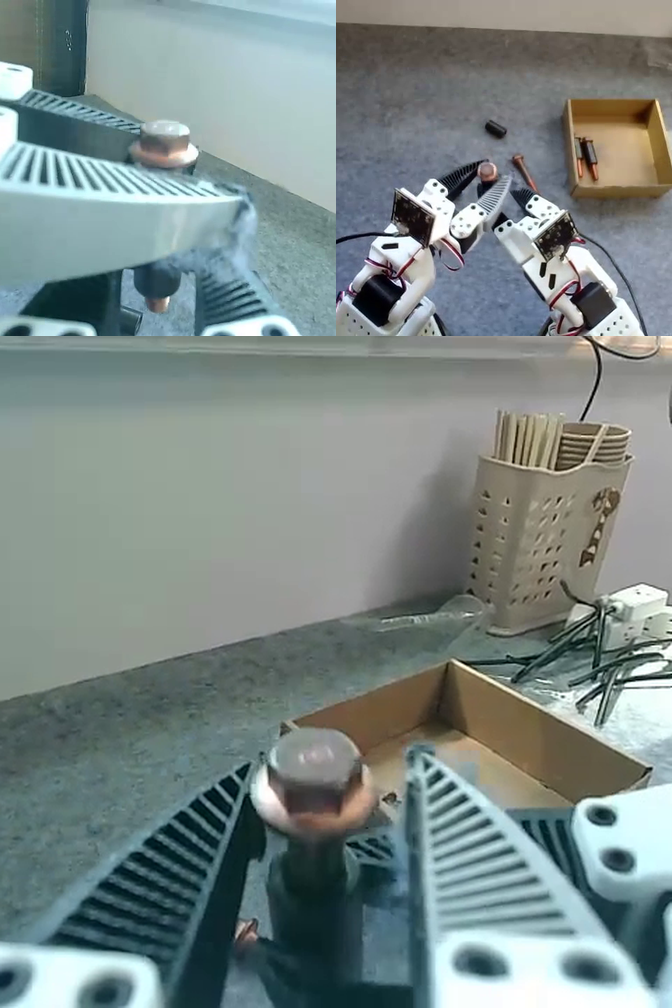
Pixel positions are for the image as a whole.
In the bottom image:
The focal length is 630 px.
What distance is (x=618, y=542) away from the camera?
0.858 metres

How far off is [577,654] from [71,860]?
46.6 centimetres

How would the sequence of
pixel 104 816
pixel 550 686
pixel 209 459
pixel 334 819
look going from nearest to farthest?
pixel 334 819, pixel 104 816, pixel 209 459, pixel 550 686

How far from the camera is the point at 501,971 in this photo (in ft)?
0.248

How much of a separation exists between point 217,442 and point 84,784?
280 mm

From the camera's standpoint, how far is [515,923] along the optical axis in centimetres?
8.3

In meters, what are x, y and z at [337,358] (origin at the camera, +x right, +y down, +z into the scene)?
(0.000, -0.259, 0.524)

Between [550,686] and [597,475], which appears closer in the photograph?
[550,686]

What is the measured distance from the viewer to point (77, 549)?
0.466 meters

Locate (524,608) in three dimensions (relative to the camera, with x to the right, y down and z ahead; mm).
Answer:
(184, -63, 633)

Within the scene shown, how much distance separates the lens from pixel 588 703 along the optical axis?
526 mm

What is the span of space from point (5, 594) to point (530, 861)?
45.3cm

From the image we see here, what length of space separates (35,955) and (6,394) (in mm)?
426

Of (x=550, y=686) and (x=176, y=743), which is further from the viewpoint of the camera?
(x=550, y=686)

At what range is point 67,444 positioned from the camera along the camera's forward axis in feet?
1.417

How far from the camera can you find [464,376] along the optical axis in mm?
612

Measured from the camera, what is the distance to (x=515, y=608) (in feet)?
2.054

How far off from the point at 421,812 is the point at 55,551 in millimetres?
427

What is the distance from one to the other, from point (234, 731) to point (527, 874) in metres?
0.383

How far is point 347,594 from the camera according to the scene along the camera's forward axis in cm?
64.4

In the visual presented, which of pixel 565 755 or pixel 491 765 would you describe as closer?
pixel 565 755

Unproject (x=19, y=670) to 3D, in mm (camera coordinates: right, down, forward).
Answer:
(-244, -1, 478)

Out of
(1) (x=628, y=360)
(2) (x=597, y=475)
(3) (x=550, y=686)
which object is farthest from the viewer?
(1) (x=628, y=360)
